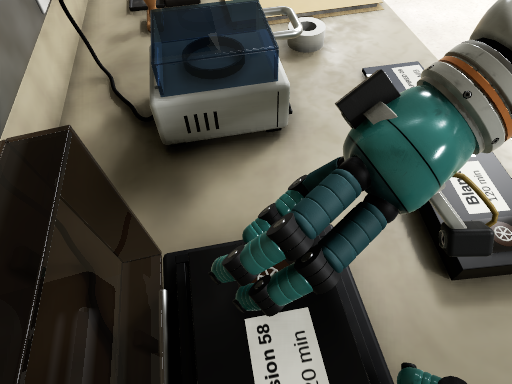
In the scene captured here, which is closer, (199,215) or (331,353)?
(331,353)

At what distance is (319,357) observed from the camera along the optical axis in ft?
0.718

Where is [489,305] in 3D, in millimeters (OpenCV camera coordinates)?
(220, 107, 329)

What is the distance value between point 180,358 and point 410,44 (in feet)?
1.996

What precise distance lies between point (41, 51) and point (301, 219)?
0.493m

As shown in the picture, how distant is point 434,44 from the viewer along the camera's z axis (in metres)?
2.240

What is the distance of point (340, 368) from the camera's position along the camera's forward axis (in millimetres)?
215

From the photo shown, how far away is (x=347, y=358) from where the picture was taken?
0.219m

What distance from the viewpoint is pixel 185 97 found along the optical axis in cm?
40.7

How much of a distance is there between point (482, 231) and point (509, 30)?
109 millimetres

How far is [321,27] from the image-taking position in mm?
591

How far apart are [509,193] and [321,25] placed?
39.4cm

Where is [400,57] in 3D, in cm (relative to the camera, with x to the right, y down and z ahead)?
(24.1, -22.5, 58.3)

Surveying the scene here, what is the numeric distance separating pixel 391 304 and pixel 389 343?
0.036 m

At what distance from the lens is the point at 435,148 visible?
16.8 centimetres

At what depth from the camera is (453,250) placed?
212mm

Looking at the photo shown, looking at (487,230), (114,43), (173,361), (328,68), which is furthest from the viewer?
(114,43)

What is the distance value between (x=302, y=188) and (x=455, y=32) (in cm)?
264.1

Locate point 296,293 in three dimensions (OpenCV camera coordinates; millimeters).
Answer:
(21, 53, 181)

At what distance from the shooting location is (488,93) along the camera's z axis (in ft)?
0.560

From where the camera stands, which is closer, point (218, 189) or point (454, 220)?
point (454, 220)

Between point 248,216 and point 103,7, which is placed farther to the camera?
point 103,7

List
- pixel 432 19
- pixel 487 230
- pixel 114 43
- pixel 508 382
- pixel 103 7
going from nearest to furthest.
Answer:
1. pixel 487 230
2. pixel 508 382
3. pixel 114 43
4. pixel 103 7
5. pixel 432 19
